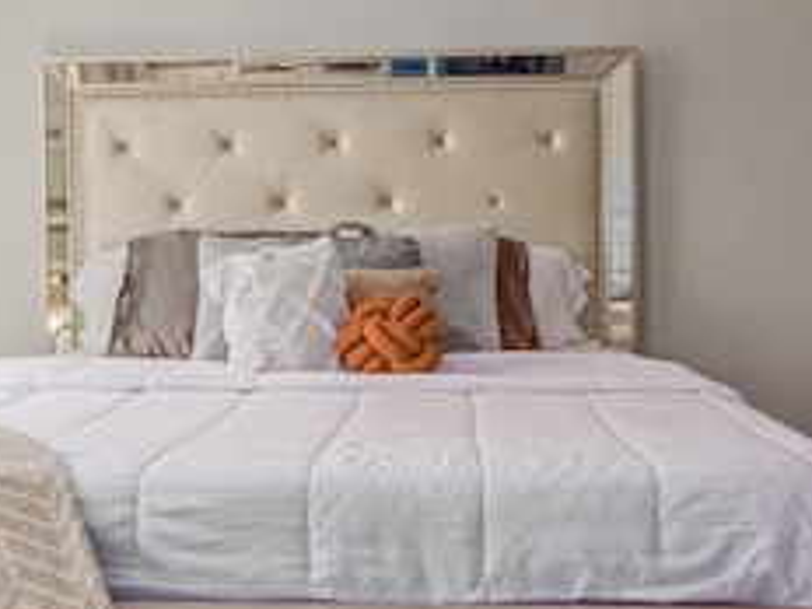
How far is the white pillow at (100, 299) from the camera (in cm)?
330.7
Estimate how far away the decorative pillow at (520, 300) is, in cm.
319.1
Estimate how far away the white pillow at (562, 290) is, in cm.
331.6
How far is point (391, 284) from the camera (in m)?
2.902
